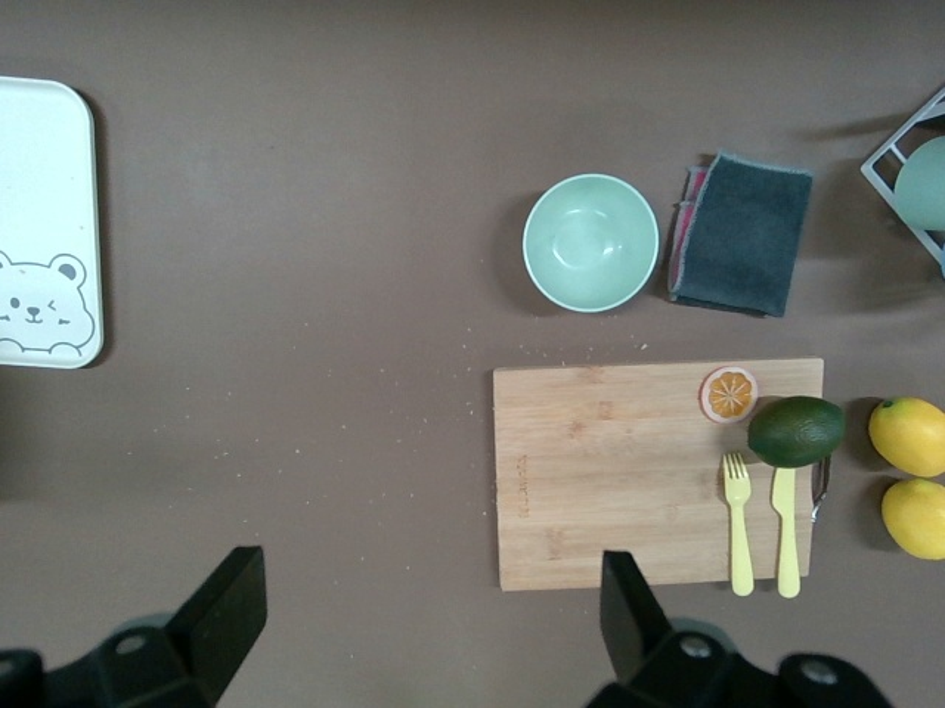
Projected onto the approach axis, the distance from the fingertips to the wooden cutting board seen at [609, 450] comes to 40.1 cm.
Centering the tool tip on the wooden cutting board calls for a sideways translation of 14.8 cm right.
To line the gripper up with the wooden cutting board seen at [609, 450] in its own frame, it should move 14.8 cm right and 8.2 cm down.
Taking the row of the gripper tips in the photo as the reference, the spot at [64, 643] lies below it.
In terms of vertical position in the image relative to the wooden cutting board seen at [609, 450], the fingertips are further down.
